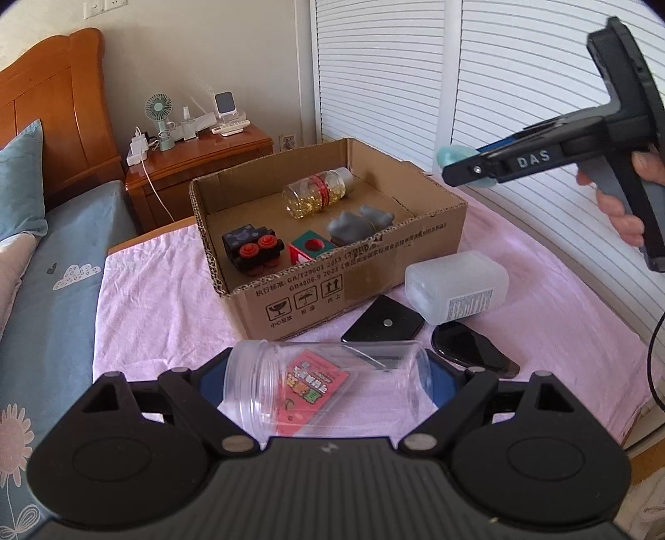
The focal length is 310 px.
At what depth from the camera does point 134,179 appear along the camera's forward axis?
744 millimetres

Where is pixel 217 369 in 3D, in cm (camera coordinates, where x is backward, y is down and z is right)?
(-12.3, 3.9, -4.8)

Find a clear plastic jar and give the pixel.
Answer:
[328,391]

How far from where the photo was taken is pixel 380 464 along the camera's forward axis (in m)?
0.053

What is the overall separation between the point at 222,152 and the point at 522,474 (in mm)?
967

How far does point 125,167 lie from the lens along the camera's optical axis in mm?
868

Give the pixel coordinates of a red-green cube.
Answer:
[312,247]

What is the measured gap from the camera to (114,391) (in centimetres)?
7.4

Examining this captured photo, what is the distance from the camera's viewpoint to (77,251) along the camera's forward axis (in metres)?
0.549

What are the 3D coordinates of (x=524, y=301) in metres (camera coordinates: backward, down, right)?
(-0.291, 0.025, 0.215)

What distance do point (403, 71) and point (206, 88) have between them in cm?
77.0

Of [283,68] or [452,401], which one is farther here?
[283,68]

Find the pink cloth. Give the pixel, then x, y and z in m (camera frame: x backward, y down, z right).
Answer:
(158, 291), at (-0.327, 0.015, -0.201)

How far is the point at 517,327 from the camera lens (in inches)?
10.57

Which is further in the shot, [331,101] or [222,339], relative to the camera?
[331,101]

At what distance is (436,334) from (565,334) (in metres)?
0.155

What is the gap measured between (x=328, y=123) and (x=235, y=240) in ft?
3.675

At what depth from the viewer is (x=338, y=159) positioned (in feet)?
1.537

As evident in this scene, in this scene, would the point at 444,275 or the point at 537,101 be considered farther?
the point at 537,101

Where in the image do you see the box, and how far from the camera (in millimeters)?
(416, 245), 284 millimeters

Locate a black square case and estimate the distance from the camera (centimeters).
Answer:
(382,326), 27.1 centimeters

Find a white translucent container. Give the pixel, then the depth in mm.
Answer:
(457, 287), 248 mm

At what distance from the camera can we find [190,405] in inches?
2.86
